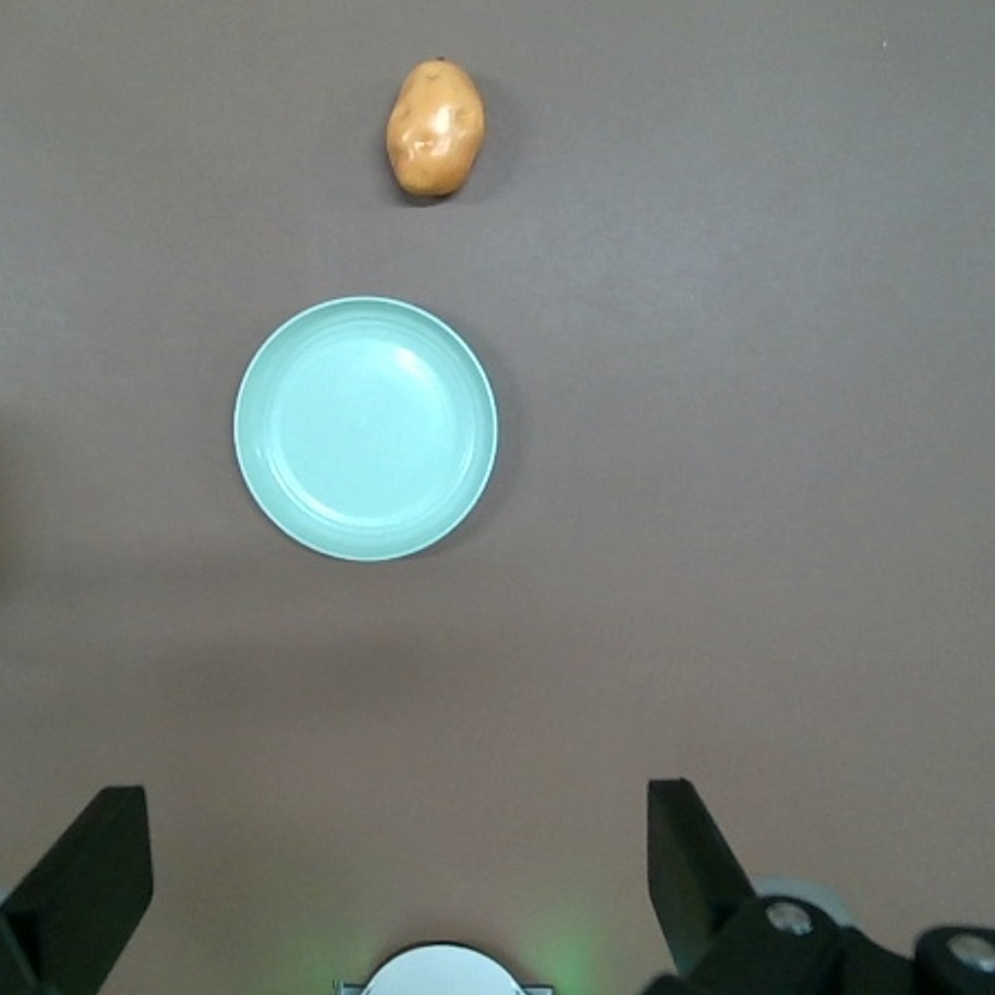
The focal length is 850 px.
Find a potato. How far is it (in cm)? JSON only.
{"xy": [438, 112], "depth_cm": 57.3}
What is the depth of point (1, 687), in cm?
68.6
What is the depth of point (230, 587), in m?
0.67
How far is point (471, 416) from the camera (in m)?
0.64
